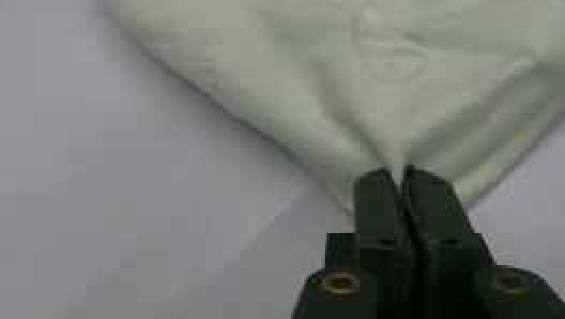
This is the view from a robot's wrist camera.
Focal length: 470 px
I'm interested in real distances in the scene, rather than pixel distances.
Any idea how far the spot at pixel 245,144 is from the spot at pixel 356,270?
approx 2.6 inches
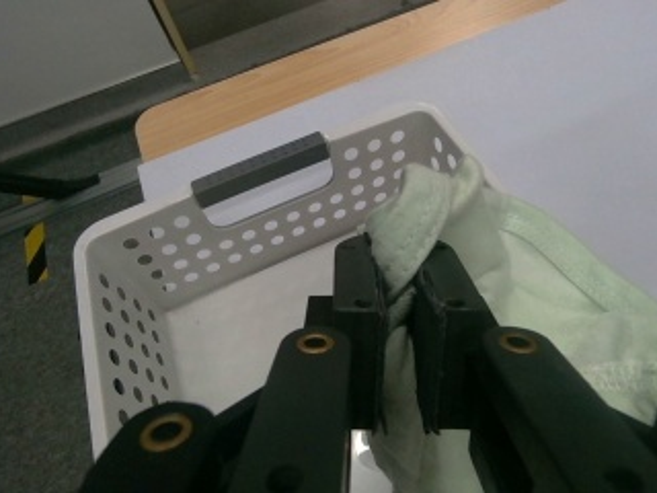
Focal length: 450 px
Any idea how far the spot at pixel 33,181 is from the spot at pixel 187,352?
approx 43.0 inches
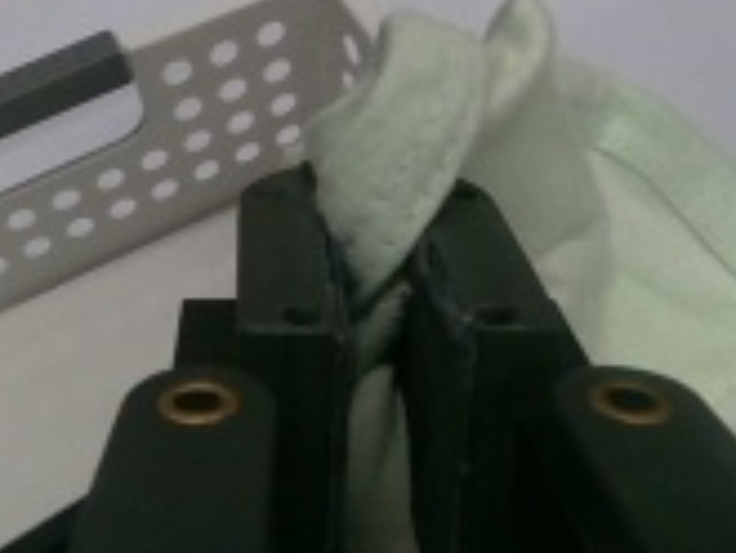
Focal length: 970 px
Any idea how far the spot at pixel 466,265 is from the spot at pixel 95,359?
approx 9.1 inches
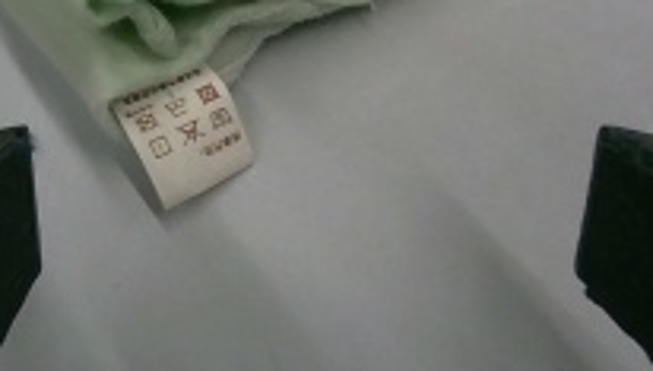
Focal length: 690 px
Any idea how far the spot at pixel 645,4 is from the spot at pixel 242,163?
approx 3.8 inches
